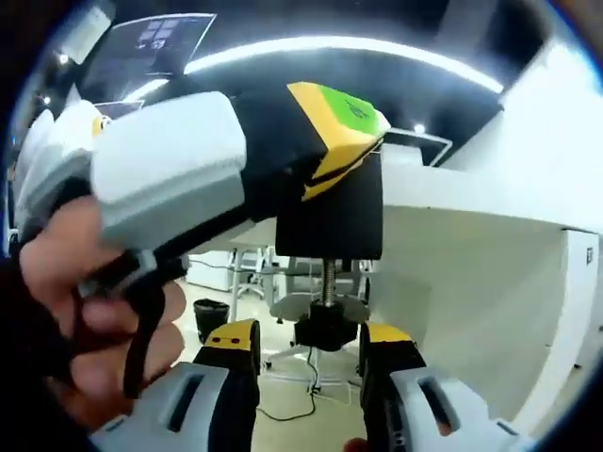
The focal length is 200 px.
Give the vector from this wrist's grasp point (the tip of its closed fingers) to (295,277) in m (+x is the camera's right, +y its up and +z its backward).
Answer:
(-0.122, -0.299, -1.222)

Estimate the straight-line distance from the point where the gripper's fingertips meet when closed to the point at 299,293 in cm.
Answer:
121.2

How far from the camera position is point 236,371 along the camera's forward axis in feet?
0.18

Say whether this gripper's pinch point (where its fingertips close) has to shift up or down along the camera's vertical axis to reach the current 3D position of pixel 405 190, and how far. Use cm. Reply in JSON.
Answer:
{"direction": "up", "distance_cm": 7.3}

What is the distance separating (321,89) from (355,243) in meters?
0.06

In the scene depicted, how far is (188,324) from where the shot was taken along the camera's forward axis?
1405 millimetres

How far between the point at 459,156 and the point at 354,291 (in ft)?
10.86

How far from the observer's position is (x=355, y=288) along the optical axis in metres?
1.32

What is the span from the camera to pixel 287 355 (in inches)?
41.39

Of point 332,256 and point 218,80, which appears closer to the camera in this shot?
point 332,256

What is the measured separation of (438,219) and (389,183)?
5.4 centimetres

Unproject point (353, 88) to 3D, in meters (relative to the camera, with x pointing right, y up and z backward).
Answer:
(0.599, 1.957, -2.285)

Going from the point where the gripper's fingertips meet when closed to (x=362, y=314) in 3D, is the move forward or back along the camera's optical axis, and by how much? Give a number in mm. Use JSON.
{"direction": "forward", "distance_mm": 791}

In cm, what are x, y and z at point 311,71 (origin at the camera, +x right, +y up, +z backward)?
(0.0, 204.7, -204.6)

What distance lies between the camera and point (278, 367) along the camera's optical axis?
962 mm

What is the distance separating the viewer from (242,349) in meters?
0.07

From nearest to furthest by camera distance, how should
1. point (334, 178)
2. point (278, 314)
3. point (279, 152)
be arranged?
1. point (279, 152)
2. point (334, 178)
3. point (278, 314)

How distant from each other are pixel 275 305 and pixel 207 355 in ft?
3.23

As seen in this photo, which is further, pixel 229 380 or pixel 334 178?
pixel 334 178

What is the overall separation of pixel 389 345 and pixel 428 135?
3.80m

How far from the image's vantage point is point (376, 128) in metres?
0.06

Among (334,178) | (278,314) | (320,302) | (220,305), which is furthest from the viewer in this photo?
(220,305)

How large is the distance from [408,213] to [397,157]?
3495mm

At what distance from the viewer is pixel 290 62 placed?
74.91 inches

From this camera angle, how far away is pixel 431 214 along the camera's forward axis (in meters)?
0.10

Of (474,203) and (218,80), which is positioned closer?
(474,203)

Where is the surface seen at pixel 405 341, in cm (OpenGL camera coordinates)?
(4.3, -5.2, -7.2)
